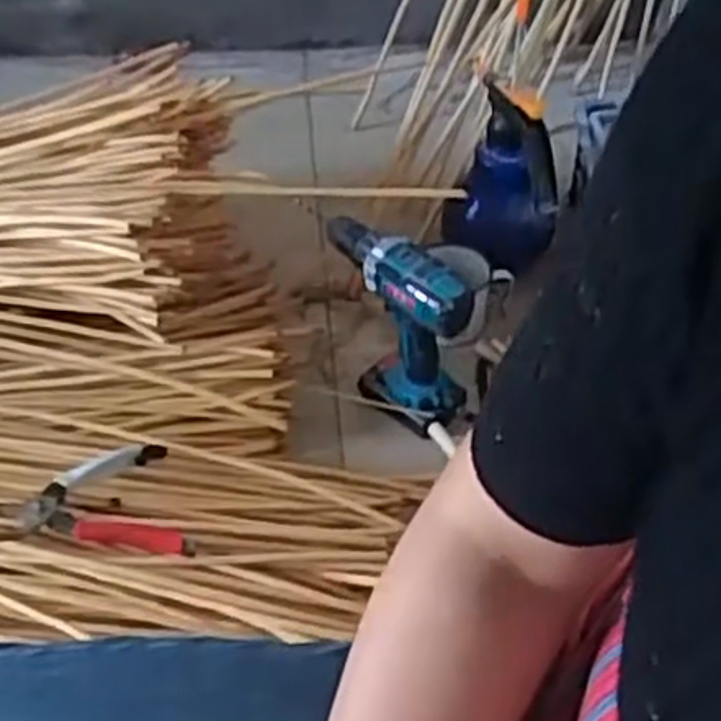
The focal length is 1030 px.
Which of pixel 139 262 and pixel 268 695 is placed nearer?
pixel 268 695

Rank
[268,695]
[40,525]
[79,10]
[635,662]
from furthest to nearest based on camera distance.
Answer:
[79,10] > [40,525] > [268,695] > [635,662]

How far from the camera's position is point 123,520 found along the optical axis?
0.886 metres

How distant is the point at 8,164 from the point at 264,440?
394 mm

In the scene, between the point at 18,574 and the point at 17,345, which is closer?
the point at 18,574

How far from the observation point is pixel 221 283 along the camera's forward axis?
4.032 feet

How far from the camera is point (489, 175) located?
3.946 ft

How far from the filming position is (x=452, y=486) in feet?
1.391

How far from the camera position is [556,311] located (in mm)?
335

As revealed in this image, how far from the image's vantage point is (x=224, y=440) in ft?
3.485

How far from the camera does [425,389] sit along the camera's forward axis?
1.104 metres

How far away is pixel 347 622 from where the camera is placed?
875mm

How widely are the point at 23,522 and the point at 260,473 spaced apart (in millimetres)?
234

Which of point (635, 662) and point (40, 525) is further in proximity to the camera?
point (40, 525)

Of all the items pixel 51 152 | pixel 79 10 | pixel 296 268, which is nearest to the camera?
pixel 51 152

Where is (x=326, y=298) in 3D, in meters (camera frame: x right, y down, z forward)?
(-0.042, -0.078, 1.271)

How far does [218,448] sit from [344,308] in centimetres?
28.0

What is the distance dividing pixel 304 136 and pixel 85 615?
87.4cm

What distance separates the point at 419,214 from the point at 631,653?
111.1cm

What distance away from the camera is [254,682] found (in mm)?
515

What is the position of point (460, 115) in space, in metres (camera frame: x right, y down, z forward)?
(0.131, -0.321, 1.326)

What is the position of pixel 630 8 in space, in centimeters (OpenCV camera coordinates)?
(43.8, -57.1, 163.0)

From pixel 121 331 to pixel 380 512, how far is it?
12.28 inches
